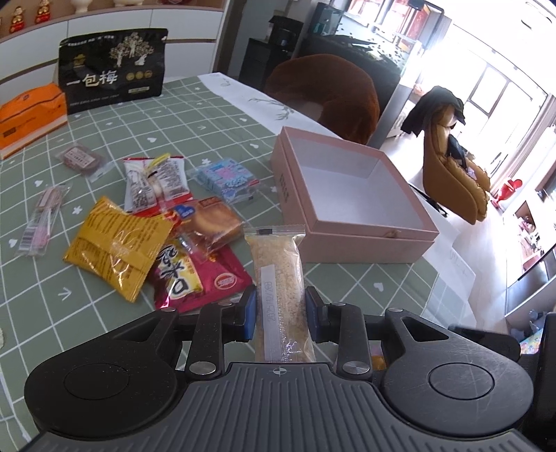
In terms of distance to the camera, which is greater: pixel 399,23 or pixel 122,41? Answer in a sentence.
Answer: Pixel 399,23, it's more distant.
distance pixel 399,23 and pixel 122,41
I need it in m. Answer in a sentence.
Answer: I'd say 3.67 m.
How far back from the lens is pixel 90,97 in m? Tell me briefly.
Answer: About 0.37 m.
